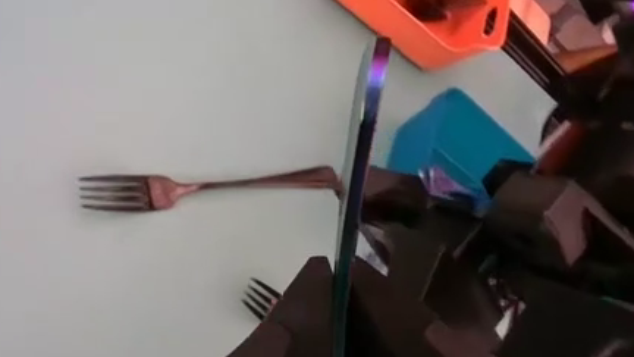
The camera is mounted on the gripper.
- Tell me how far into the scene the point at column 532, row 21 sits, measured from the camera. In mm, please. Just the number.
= 690
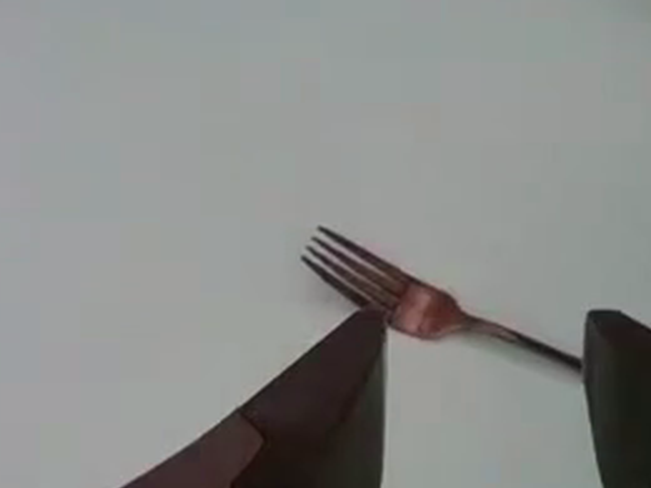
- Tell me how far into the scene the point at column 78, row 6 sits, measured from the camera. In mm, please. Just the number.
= 438
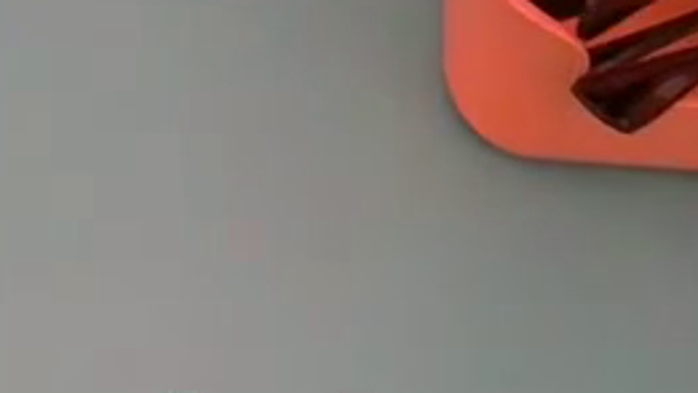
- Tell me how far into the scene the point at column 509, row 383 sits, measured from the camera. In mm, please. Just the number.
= 257
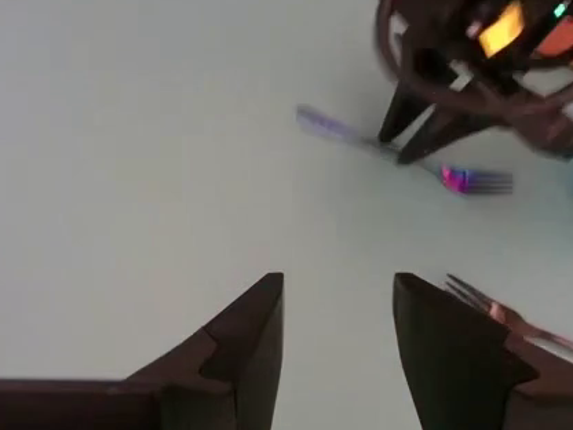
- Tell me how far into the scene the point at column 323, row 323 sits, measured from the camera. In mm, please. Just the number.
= 277
